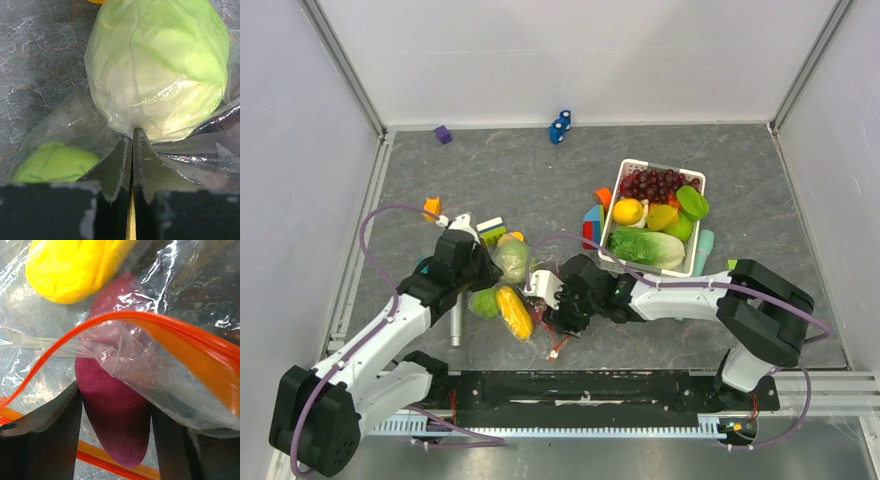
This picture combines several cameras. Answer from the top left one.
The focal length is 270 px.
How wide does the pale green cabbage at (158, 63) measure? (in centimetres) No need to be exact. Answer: About 8 cm.
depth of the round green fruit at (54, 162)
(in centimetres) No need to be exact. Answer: About 17 cm.
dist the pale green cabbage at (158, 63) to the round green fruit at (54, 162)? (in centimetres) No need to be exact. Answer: About 10 cm.
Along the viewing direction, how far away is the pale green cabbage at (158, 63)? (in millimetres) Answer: About 128 mm.
